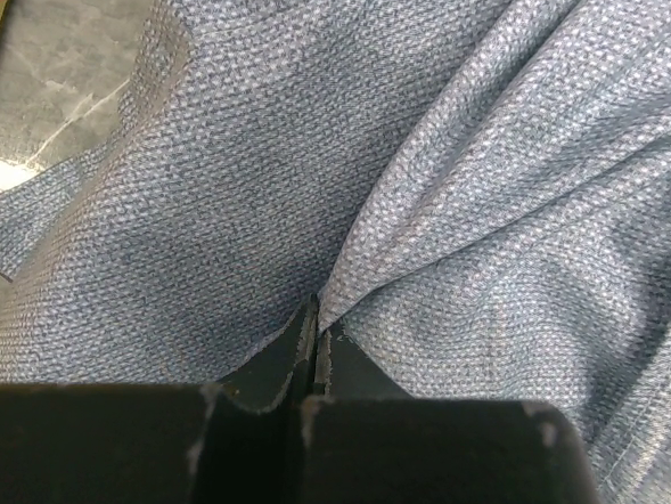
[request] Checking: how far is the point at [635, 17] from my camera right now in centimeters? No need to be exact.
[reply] 13 cm
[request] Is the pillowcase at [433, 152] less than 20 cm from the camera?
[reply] yes
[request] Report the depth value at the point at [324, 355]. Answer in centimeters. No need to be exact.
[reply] 10 cm
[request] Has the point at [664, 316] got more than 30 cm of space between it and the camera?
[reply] no
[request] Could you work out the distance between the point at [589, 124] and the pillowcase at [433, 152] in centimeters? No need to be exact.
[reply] 5 cm
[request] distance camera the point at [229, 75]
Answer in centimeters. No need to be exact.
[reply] 13 cm
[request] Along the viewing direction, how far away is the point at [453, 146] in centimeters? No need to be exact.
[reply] 14 cm
